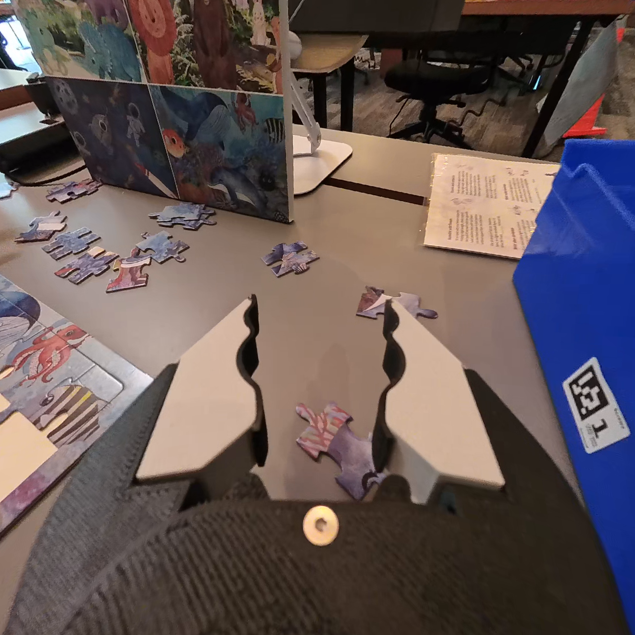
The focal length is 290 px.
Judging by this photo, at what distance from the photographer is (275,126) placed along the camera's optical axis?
26.4cm

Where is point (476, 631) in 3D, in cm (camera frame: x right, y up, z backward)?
(2.2, -4.3, -3.8)

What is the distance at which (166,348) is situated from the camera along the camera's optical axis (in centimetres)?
22.0

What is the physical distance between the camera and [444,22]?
0.697 feet

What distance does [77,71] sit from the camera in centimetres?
31.6

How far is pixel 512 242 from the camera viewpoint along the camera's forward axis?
0.277m

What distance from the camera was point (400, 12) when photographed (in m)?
0.219

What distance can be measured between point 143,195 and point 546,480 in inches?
18.07

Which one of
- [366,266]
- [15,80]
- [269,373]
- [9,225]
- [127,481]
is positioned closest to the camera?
[127,481]

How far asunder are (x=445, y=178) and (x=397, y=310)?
0.324m

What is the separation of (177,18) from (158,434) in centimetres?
33.5

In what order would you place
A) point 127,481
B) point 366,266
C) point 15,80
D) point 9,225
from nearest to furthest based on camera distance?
point 127,481, point 366,266, point 9,225, point 15,80

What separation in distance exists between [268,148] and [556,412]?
0.309 metres

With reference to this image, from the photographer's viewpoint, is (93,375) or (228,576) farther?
(93,375)

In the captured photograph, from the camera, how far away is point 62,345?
8.89 inches

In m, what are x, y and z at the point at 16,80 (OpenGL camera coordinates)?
(-0.708, 0.558, -0.716)

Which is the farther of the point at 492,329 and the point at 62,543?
the point at 492,329

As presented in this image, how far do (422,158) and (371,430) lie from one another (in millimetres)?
396

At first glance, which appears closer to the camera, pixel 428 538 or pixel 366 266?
pixel 428 538

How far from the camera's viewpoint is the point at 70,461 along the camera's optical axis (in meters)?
0.170

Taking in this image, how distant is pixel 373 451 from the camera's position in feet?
0.528

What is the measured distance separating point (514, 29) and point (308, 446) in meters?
1.667

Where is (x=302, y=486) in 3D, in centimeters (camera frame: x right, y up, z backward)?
(-0.8, -9.2, -15.5)
